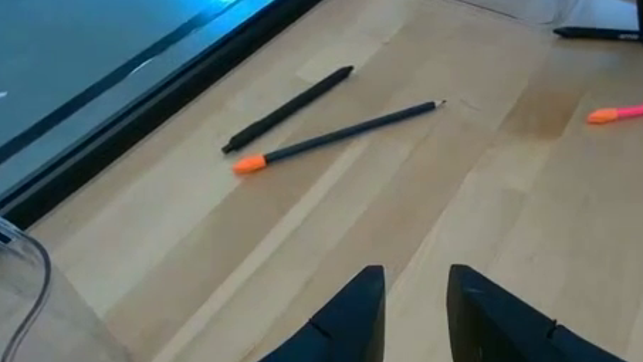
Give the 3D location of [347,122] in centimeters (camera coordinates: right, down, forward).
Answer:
(2.3, -4.9, 39.4)

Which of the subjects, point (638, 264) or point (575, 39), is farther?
point (575, 39)

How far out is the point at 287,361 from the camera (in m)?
0.063

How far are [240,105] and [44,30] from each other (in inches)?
87.33

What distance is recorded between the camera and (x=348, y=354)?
0.065 meters

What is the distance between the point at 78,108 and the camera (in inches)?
73.02

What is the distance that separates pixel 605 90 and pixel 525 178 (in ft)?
0.461

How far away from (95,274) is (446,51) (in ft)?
1.164

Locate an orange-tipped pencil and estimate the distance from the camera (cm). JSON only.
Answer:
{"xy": [341, 134], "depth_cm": 37.9}

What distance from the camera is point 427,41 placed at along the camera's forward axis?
45.9cm

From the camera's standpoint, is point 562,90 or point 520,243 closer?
point 520,243

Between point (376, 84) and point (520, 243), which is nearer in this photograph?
point (520, 243)

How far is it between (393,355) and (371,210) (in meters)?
0.108

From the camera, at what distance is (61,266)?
32.4 cm

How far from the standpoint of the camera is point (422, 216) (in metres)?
0.325

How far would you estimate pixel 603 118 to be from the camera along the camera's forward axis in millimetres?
368

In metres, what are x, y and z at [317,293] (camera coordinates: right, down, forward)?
(-0.002, 0.072, 0.294)

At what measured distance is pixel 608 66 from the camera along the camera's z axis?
0.418 meters
